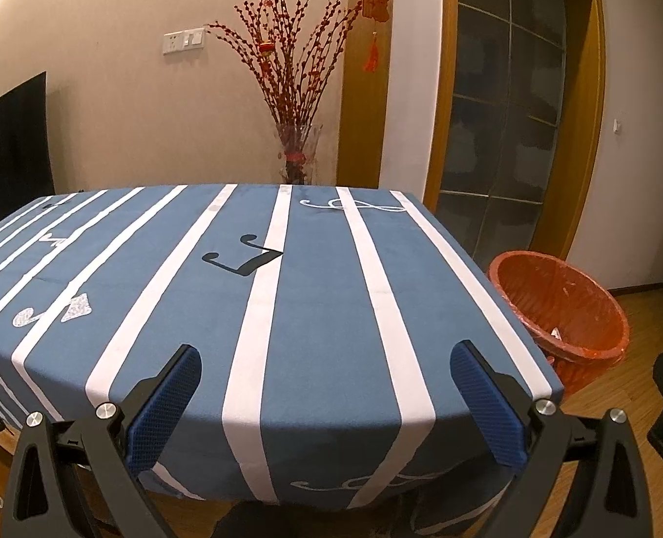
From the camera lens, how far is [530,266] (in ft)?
1.614

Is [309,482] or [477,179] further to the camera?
[477,179]

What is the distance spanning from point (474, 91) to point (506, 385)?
5.250 ft

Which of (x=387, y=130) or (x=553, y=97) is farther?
(x=553, y=97)

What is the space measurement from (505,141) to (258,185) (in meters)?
1.398

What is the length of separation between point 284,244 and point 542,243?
178.5 centimetres

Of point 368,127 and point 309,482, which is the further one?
point 368,127

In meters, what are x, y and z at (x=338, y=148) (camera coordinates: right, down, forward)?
(0.027, -0.442, 1.045)

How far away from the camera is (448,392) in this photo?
0.225m

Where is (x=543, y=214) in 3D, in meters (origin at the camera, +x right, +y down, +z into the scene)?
(1.332, -0.327, 1.529)

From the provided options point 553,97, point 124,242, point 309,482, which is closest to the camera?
point 309,482

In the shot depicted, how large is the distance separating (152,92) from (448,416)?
4.246 ft

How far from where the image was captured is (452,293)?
1.154ft

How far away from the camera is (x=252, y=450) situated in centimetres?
20.1

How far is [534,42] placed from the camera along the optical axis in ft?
3.321

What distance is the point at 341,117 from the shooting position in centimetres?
98.4

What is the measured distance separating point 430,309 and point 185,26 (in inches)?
48.00

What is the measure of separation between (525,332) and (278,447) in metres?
0.287

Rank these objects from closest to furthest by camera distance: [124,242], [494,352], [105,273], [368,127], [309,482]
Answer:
[309,482] < [494,352] < [105,273] < [124,242] < [368,127]

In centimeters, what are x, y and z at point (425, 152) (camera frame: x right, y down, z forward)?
(37.2, -45.3, 107.9)

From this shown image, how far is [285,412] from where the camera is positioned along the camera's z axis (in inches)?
8.01

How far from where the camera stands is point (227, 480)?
22.2 cm

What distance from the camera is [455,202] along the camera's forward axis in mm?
1520
